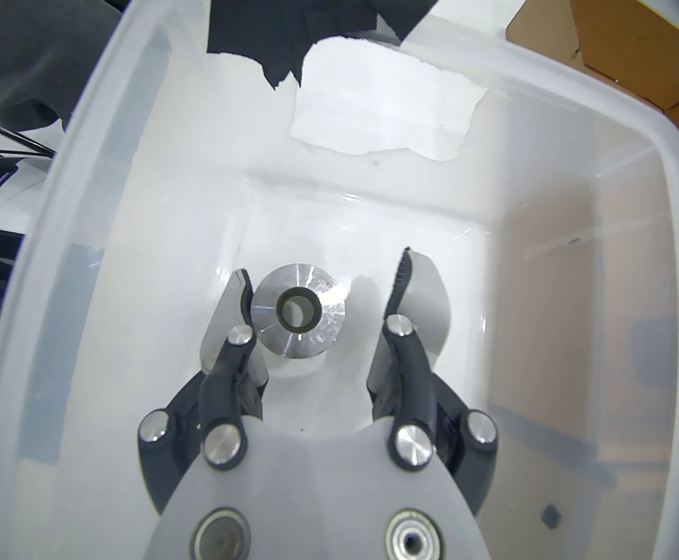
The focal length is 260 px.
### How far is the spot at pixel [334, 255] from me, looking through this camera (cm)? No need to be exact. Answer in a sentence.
By my estimate, the spot at pixel [334, 255] is 16 cm from the camera.

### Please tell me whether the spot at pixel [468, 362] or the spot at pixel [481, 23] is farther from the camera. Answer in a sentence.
Comparing the spot at pixel [468, 362] with the spot at pixel [481, 23], the object at greater depth is the spot at pixel [481, 23].

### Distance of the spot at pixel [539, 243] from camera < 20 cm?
Yes.

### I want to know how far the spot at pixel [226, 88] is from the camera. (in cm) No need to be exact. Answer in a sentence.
Looking through the camera, the spot at pixel [226, 88] is about 10 cm away.

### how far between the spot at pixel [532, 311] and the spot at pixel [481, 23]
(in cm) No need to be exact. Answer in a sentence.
The estimated distance from the spot at pixel [481, 23] to the spot at pixel [532, 311] is 26 cm.

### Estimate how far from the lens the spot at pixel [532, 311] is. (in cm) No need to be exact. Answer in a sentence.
In camera coordinates, the spot at pixel [532, 311] has a depth of 13 cm.

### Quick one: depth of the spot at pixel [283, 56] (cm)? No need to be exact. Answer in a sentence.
The camera's distance to the spot at pixel [283, 56] comes out to 9 cm.

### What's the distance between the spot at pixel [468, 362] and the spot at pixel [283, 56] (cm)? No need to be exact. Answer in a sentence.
Measured point to point, the spot at pixel [468, 362] and the spot at pixel [283, 56] are 18 cm apart.

